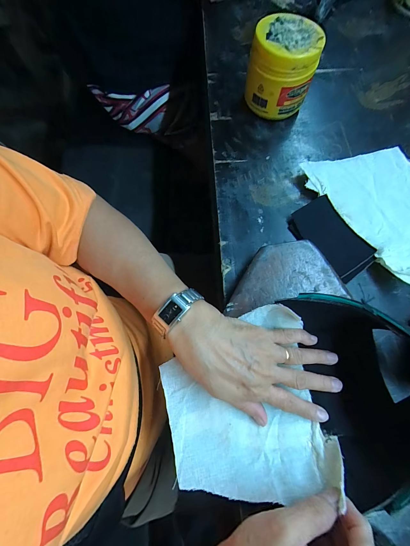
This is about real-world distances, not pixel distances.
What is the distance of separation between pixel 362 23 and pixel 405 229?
0.388 m

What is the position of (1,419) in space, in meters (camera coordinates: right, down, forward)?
(-0.129, 0.093, 0.158)

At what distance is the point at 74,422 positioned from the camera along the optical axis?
20.2 centimetres

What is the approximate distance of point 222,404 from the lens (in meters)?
0.269

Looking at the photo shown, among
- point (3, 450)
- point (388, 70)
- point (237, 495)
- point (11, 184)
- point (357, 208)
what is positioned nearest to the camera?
point (3, 450)

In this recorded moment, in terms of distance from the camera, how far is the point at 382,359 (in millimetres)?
308

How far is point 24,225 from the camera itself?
0.716ft

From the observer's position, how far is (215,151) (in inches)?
15.13

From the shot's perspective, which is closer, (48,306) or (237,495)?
(48,306)

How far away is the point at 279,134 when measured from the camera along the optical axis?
1.297 feet

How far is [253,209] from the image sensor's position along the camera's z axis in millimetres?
359

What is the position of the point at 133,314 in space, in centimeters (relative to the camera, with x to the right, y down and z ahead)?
(-9.5, 5.6, 33.6)

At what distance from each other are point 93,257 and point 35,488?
0.197 metres

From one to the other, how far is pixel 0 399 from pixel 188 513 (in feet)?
1.440

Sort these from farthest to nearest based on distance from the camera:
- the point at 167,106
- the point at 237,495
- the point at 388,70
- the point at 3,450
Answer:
the point at 167,106 > the point at 388,70 > the point at 237,495 > the point at 3,450

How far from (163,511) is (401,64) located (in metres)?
0.818

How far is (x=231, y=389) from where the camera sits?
240 mm

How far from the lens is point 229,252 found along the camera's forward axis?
341 millimetres

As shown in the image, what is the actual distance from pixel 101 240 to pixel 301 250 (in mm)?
239

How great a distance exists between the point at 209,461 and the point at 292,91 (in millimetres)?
462

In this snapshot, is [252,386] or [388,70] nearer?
[252,386]

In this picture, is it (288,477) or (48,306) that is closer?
(48,306)

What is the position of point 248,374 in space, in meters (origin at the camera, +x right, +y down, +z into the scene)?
(0.041, 0.096, 0.237)
